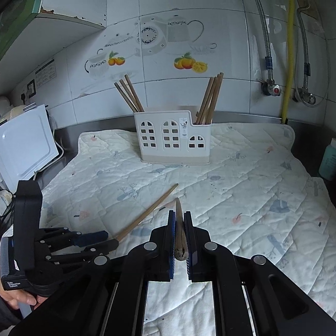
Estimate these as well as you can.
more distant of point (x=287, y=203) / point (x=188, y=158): Point (x=188, y=158).
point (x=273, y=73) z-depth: 345 millimeters.
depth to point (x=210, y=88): 273 millimeters.
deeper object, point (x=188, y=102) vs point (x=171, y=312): Point (x=188, y=102).
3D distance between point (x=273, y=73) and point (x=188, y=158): 385 millimeters.
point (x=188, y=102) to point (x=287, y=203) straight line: 395 millimeters.
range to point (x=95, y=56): 423 millimeters.
